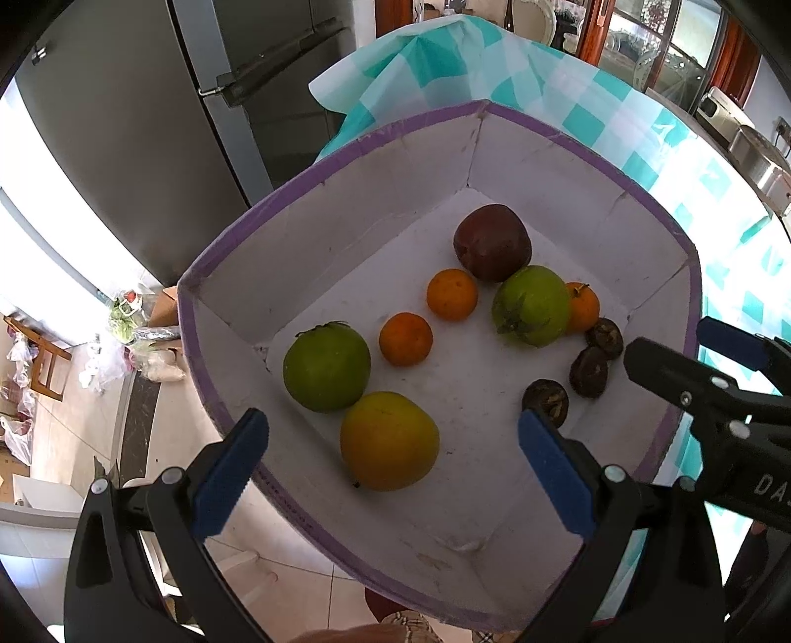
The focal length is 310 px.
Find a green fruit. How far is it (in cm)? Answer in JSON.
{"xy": [327, 367], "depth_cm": 18.0}
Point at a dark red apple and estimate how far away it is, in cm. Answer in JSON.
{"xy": [492, 243], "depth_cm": 22.1}
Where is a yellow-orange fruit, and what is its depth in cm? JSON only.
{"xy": [389, 440], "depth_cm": 15.8}
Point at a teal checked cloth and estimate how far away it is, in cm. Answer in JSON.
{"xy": [559, 99], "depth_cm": 30.1}
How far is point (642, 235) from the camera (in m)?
0.196
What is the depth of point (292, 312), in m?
0.240
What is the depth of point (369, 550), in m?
0.104
